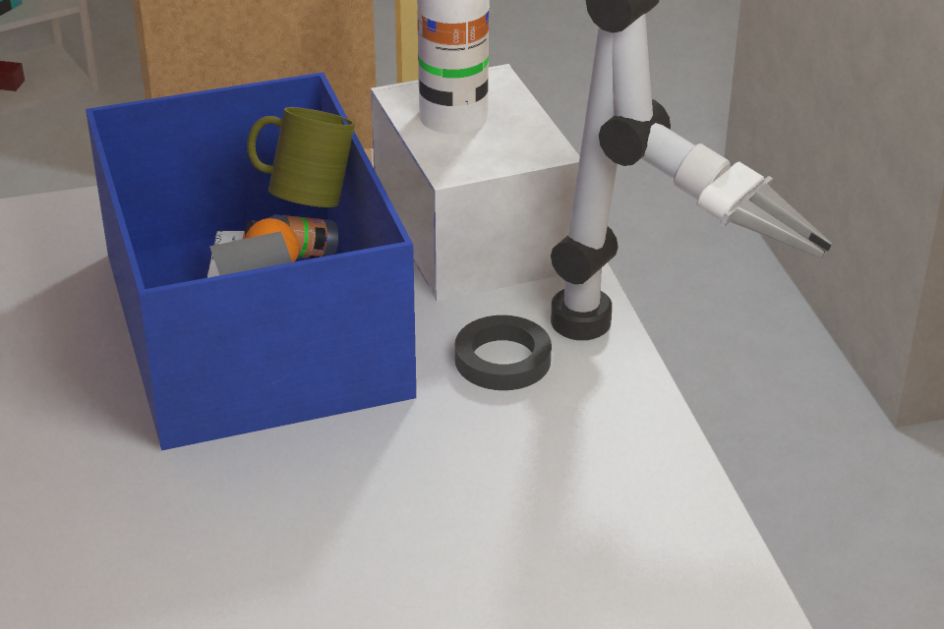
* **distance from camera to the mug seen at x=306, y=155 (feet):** 6.7
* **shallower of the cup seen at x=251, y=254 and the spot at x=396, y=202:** cup seen at x=251, y=254
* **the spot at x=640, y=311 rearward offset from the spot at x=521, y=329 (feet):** 4.3
